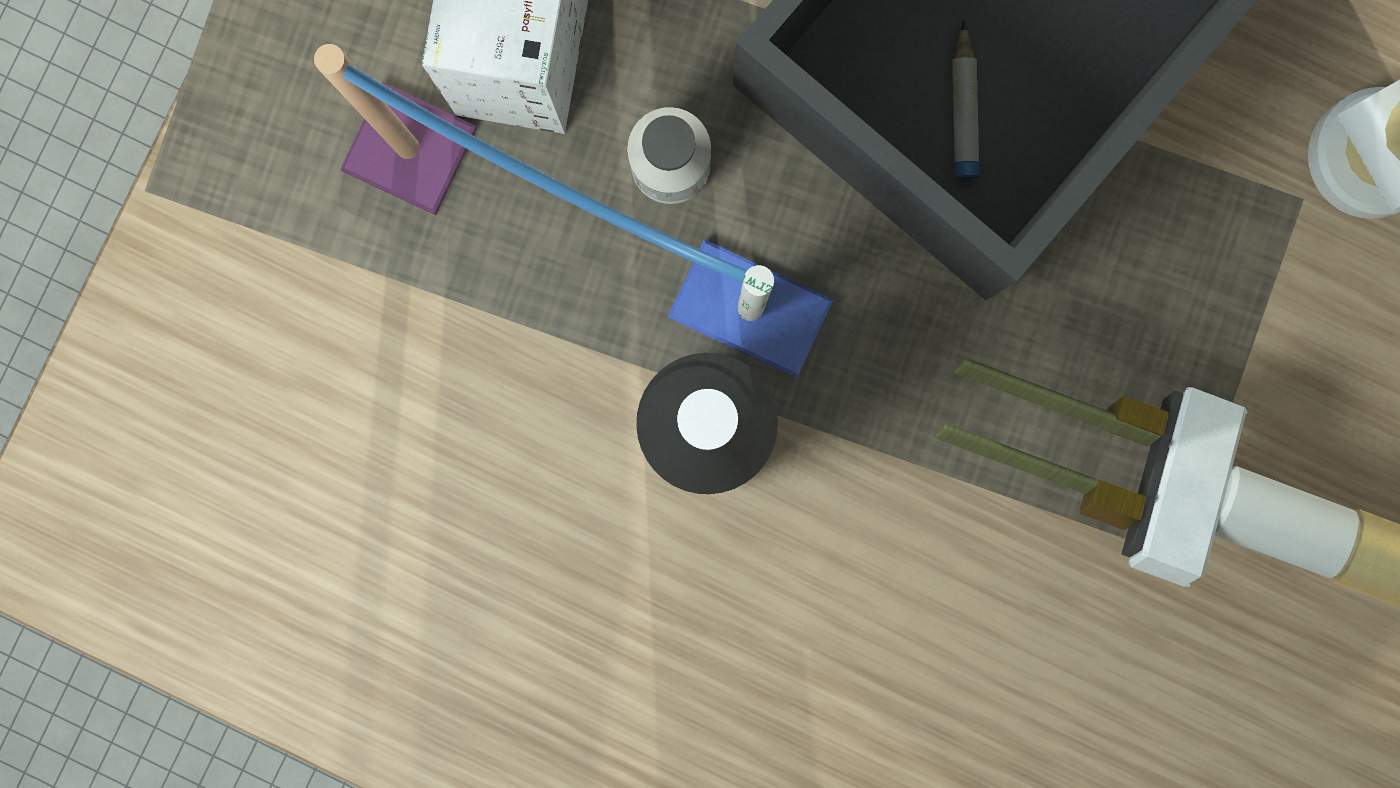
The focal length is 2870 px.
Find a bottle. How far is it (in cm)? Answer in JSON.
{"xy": [707, 423], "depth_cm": 142.5}
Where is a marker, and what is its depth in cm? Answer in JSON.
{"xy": [965, 108], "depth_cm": 171.3}
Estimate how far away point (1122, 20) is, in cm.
173.0
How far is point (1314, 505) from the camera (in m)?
1.63
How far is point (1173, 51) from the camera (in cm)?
169.3
